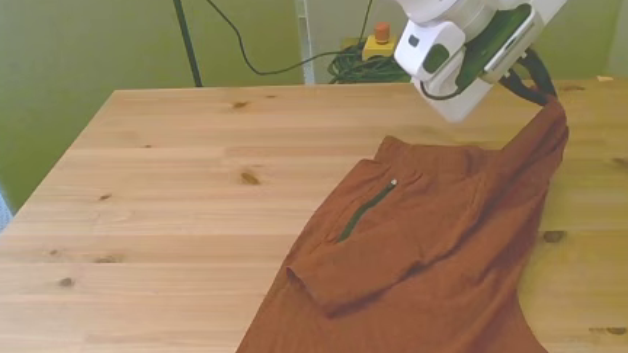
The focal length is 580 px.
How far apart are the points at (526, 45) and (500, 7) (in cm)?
6.5
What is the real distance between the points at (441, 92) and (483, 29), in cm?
8.0
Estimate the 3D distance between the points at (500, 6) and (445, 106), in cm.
12.2
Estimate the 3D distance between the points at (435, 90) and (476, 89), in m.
0.05
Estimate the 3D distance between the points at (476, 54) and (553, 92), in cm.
12.7
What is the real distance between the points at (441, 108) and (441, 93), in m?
0.02
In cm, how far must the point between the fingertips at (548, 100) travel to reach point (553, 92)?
2.0
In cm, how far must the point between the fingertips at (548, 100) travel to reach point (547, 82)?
3.6
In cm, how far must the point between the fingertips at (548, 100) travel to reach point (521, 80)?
6.4
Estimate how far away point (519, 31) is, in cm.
63.2
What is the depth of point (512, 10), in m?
0.62
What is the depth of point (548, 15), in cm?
63.6
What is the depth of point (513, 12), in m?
0.62
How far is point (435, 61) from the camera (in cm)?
59.7
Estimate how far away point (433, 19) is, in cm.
57.6
